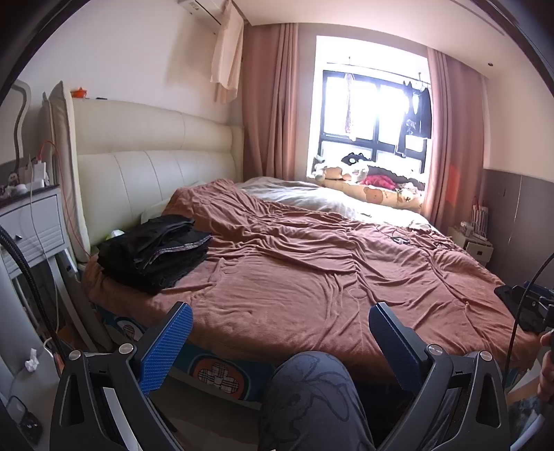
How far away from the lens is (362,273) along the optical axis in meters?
0.667

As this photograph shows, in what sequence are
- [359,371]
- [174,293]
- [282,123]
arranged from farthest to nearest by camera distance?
1. [282,123]
2. [174,293]
3. [359,371]

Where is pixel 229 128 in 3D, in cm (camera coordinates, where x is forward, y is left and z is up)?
(172.4, 44.7, 102.3)

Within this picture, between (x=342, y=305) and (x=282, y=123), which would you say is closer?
(x=342, y=305)

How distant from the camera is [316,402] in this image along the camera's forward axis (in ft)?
0.716

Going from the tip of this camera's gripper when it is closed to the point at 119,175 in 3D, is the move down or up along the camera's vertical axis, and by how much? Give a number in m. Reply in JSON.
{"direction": "up", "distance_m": 0.306}

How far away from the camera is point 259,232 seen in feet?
3.092

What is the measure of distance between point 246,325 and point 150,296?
9.87 inches

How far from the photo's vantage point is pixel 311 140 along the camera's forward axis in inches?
72.14

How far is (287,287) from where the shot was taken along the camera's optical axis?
1.874 ft

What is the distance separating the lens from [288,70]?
1.465 metres

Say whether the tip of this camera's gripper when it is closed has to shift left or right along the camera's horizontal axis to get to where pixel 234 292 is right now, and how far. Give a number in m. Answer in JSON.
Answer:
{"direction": "left", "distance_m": 0.110}

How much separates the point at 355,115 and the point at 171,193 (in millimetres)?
2047

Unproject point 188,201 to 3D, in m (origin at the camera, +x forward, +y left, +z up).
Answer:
(0.840, 0.382, 0.165)

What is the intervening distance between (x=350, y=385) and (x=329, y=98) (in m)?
2.558

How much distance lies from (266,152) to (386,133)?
1.396 metres

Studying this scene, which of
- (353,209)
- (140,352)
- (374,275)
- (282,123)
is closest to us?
(140,352)

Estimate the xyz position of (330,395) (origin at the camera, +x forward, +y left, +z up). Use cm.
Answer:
(22.8, -7.2, -21.2)

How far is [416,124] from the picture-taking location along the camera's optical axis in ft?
5.308

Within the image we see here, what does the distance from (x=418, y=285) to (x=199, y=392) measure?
847 millimetres

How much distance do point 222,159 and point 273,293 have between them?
144.5 cm

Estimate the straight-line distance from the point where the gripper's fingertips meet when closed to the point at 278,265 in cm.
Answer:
56.1

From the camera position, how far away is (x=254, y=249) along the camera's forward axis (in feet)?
2.586

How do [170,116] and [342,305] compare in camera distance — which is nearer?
[342,305]

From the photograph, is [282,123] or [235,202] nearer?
[235,202]

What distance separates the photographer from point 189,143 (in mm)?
1191

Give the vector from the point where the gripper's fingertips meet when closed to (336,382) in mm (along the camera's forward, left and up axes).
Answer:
(120, -84, -172)
